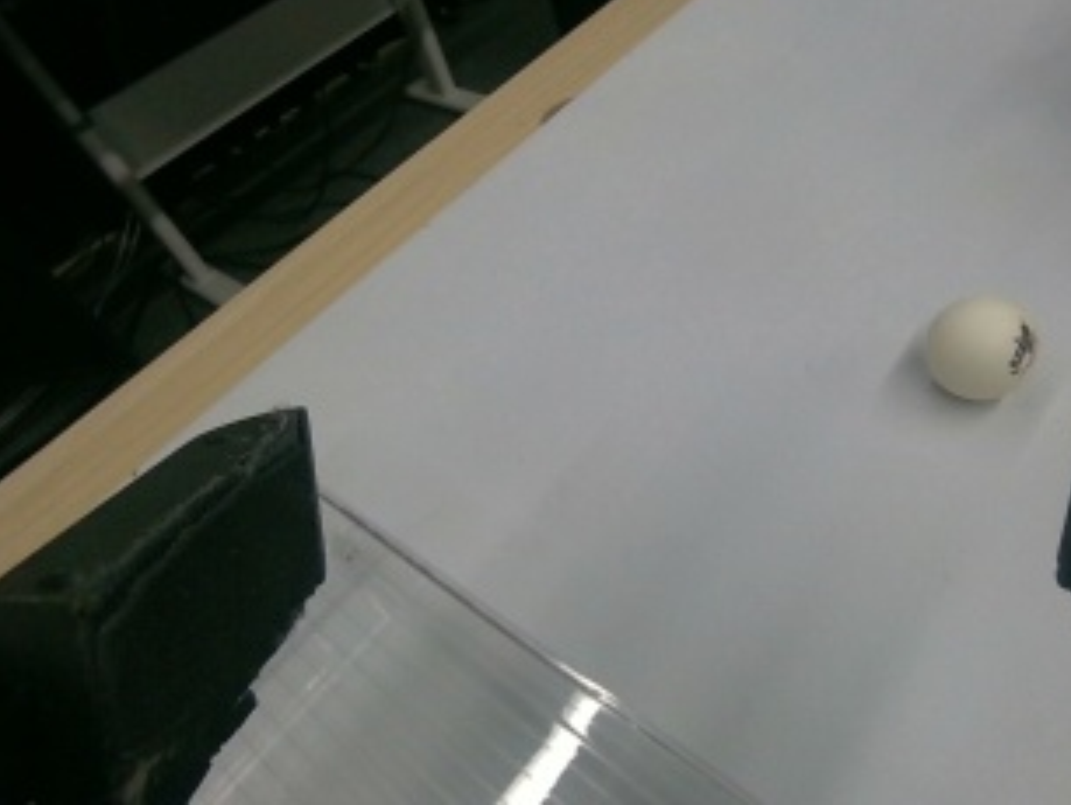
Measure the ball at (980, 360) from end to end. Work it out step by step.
True size ≈ 3.8 cm
Edge pixels: (980, 299), (980, 400)
Size in the image = 400 − 299 = 101 px
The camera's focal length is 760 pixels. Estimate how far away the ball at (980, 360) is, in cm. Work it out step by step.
Distance = focal length × true size ÷ size in the image = 760 × 3.8 ÷ 101 = 28.6 cm
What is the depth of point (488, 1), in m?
2.341
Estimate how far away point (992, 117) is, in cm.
41.4
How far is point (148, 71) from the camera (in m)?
1.503
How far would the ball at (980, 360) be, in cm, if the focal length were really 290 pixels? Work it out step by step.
Distance = focal length × true size ÷ size in the image = 290 × 3.8 ÷ 101 = 10.9 cm
